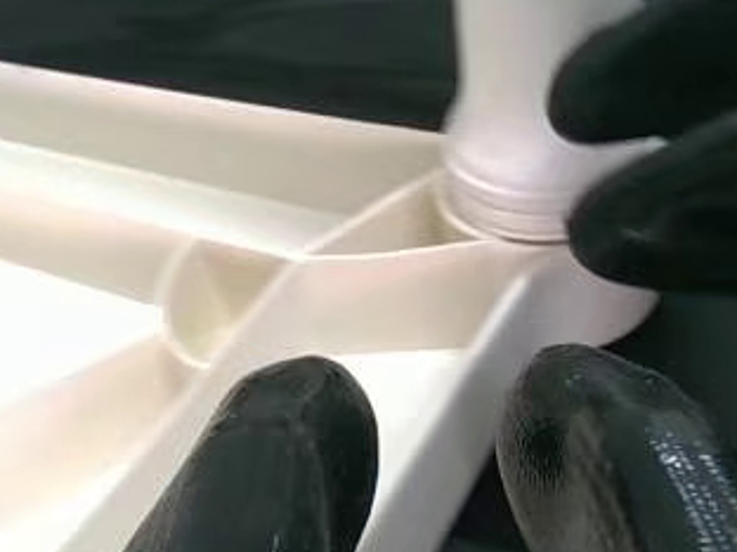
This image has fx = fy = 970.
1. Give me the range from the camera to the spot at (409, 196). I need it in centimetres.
Depth: 23.0 centimetres.
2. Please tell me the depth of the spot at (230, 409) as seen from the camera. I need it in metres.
0.081 metres, roughly.
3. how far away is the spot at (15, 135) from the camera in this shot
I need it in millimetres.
Around 335 millimetres.
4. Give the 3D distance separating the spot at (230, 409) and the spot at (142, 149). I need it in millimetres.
I'd say 229 millimetres.
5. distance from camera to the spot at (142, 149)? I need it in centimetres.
Approximately 29.7 centimetres.
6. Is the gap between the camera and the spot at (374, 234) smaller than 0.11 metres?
no
